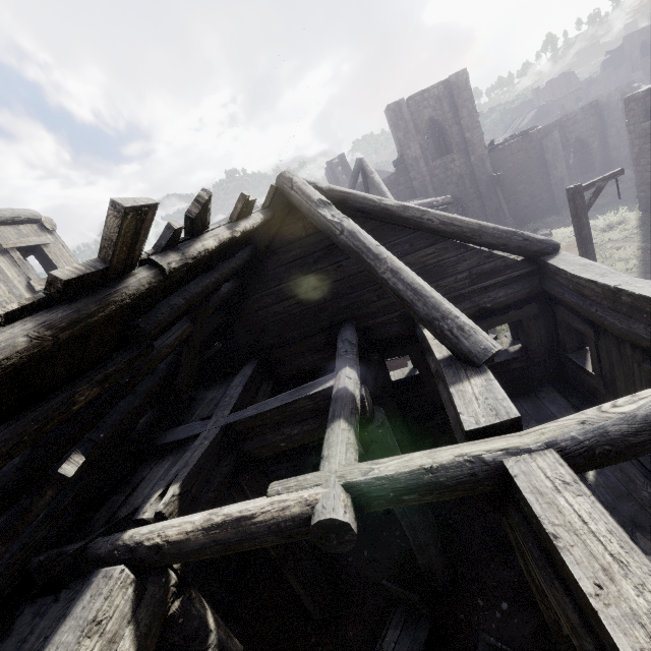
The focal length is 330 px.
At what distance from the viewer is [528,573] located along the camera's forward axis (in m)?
3.35

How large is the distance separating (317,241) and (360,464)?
4.66 m

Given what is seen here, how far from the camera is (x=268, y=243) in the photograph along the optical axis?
660 centimetres

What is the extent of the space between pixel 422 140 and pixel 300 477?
27605 millimetres

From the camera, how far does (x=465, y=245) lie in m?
6.35

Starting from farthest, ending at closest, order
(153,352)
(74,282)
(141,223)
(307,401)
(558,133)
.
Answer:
(558,133), (307,401), (153,352), (141,223), (74,282)

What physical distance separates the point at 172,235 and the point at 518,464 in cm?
353

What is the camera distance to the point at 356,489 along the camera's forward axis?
2.96 m

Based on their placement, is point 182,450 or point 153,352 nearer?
point 153,352

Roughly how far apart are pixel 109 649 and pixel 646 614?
388 cm

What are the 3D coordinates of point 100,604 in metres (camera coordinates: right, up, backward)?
(-1.97, -2.44, -2.85)

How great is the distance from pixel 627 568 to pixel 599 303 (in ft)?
14.3

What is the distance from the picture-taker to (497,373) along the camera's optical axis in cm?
762

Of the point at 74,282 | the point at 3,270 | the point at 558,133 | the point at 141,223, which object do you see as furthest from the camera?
the point at 558,133

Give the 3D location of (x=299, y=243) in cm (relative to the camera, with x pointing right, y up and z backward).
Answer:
(-53, 168, -669)

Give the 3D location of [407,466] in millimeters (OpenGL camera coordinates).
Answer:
(731, -1258, -2906)

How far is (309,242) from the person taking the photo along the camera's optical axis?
6660 millimetres

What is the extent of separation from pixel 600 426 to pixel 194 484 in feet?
14.7

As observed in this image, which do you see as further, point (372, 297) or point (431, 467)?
point (372, 297)

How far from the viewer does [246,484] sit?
17.6 ft

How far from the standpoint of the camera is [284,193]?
593cm

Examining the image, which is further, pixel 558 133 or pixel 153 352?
pixel 558 133

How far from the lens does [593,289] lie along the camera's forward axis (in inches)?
194
